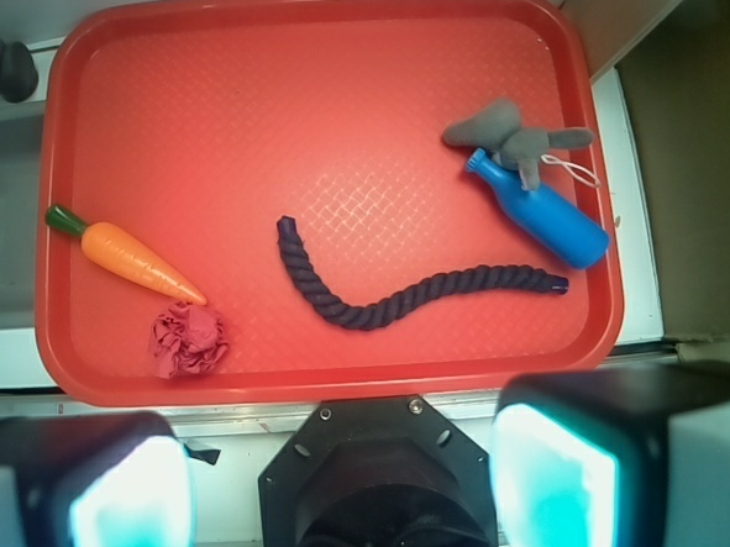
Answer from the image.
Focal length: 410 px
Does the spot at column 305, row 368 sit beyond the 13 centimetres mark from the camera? yes
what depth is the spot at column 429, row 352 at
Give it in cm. 29.2 centimetres
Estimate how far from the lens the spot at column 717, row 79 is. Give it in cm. 24.6 centimetres
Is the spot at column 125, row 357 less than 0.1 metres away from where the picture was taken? no
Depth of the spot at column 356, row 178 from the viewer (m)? 0.299 metres
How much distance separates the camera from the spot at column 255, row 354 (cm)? 28.1 centimetres
